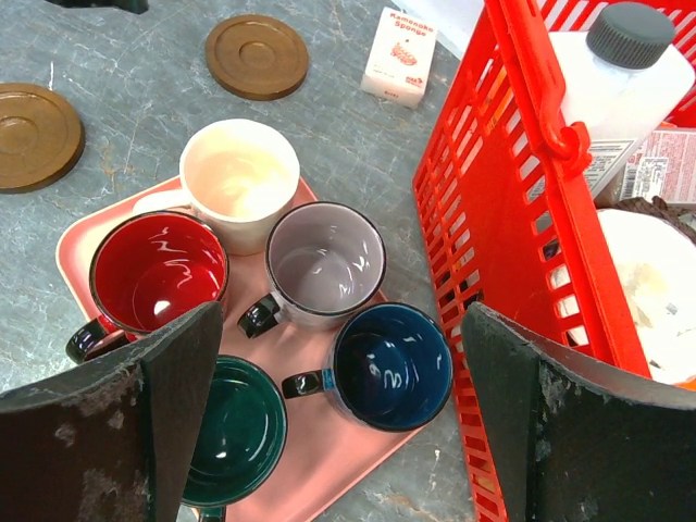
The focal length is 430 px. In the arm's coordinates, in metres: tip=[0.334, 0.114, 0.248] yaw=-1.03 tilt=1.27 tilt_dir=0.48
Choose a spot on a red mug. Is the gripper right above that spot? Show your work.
Red mug: pixel (160, 265)
Spot straight below the gripper: (294, 371)
Offset right in the picture: about -0.109 m
Offset up in the picture: about 0.087 m
Picture right, in the arm's axes = (cos(yaw), sin(yaw)) = (cos(-1.03), sin(-1.03)) = (0.515, -0.857)
Picture up, in the arm's axes = (-sin(yaw), cos(yaw)) = (0.857, 0.515)
Move = offset right * picture right + offset up * picture up = -0.109 * (0.515, -0.857) + 0.087 * (0.857, 0.515) = (0.018, 0.138) m
New position = tip + move = (0.334, 0.114) + (0.018, 0.138) = (0.352, 0.252) m
Length of the move = sqrt(0.018^2 + 0.138^2) = 0.139 m
Lined up (within 0.02 m)? 0.139 >= 0.02, so no
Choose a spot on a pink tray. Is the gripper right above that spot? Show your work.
Pink tray: pixel (332, 451)
Spot straight below the gripper: (294, 371)
Offset right in the picture: about 0.040 m
Offset up in the picture: about -0.054 m
Picture right, in the arm's axes = (cos(yaw), sin(yaw)) = (cos(-1.03), sin(-1.03)) = (0.515, -0.857)
Picture up, in the arm's axes = (-sin(yaw), cos(yaw)) = (0.857, 0.515)
Move = offset right * picture right + offset up * picture up = 0.040 * (0.515, -0.857) + (-0.054) * (0.857, 0.515) = (-0.026, -0.062) m
New position = tip + move = (0.334, 0.114) + (-0.026, -0.062) = (0.308, 0.052) m
Length of the move = sqrt((-0.026)^2 + (-0.062)^2) = 0.067 m
Lined up (within 0.02 m)? 0.067 >= 0.02, so no
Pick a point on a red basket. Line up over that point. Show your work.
Red basket: pixel (501, 138)
Spot straight below the gripper: (294, 371)
Offset right in the picture: about 0.109 m
Offset up in the picture: about 0.126 m
Picture right, in the arm's axes = (cos(yaw), sin(yaw)) = (cos(-1.03), sin(-1.03)) = (0.515, -0.857)
Picture up, in the arm's axes = (-sin(yaw), cos(yaw)) = (0.857, 0.515)
Move = offset right * picture right + offset up * picture up = 0.109 * (0.515, -0.857) + 0.126 * (0.857, 0.515) = (0.164, -0.029) m
New position = tip + move = (0.334, 0.114) + (0.164, -0.029) = (0.498, 0.085) m
Length of the move = sqrt(0.164^2 + (-0.029)^2) = 0.167 m
Lined up before moving (within 0.02 m)? 0.167 >= 0.02, so no
